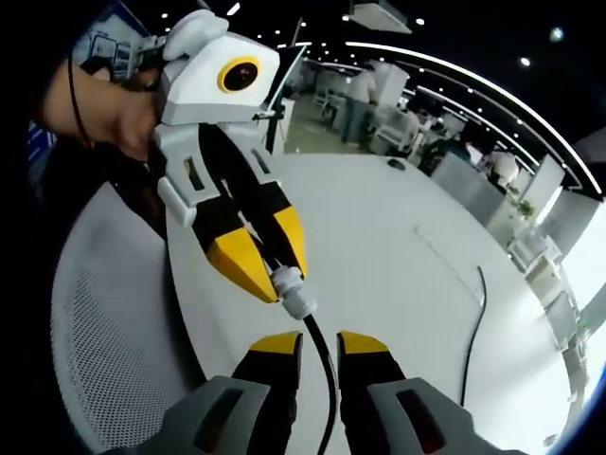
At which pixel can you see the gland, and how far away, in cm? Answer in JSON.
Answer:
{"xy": [292, 289], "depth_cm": 11.5}

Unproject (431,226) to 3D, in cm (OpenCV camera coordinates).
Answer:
(39.1, -3.2, 57.3)

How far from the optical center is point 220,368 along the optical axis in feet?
0.630

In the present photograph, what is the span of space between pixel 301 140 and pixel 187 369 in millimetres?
3231

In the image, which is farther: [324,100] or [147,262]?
[324,100]

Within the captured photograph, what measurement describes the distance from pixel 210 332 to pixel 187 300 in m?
0.060

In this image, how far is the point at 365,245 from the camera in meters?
0.420

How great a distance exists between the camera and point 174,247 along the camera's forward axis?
293mm

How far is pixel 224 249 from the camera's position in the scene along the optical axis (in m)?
0.097

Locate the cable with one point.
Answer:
(319,344)

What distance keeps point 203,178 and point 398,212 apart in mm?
567

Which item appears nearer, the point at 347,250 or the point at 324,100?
the point at 347,250

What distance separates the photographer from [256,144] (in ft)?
0.472

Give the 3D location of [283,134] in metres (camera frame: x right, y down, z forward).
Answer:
(-0.300, -1.084, 1.930)

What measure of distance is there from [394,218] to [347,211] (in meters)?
0.152

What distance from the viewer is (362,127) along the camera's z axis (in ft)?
10.525

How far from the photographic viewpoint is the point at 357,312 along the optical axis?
0.302 m

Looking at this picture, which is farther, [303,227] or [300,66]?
[300,66]

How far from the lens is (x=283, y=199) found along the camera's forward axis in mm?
138
